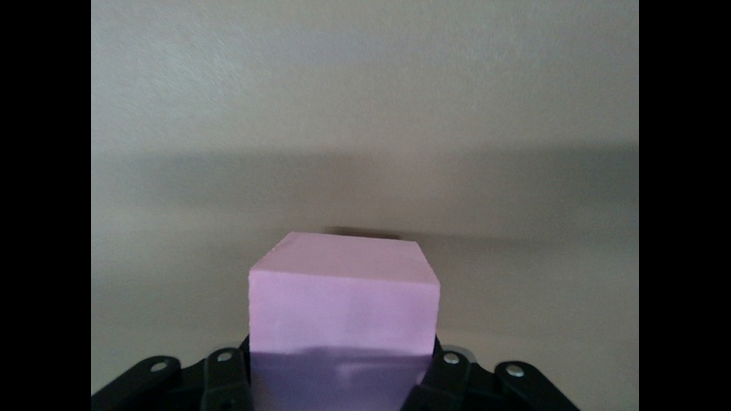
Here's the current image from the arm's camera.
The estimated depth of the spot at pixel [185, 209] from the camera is 19 centimeters.
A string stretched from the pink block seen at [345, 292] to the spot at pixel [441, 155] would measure 10 centimeters.
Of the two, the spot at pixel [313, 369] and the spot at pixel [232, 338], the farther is the spot at pixel [232, 338].
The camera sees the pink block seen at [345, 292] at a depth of 10 centimeters.
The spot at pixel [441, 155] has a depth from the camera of 17 centimeters.
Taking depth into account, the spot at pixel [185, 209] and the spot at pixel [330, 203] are 8 centimeters apart.
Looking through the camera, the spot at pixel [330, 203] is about 18 centimeters away.
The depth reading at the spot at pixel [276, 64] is 16 centimeters.
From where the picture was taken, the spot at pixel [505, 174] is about 17 centimeters away.
